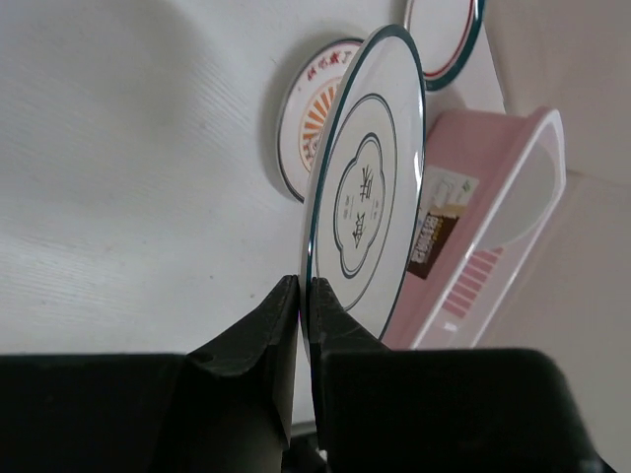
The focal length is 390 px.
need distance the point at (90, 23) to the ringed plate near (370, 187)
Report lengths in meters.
Somewhere around 0.200 meters.
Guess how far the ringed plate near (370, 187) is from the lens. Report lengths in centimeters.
Around 20.3 centimeters.
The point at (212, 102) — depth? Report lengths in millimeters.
313 millimeters from the camera.
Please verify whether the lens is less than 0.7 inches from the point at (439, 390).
no
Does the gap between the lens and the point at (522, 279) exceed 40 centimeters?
yes
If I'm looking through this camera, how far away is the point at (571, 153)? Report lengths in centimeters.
Maybe 79.8 centimeters.
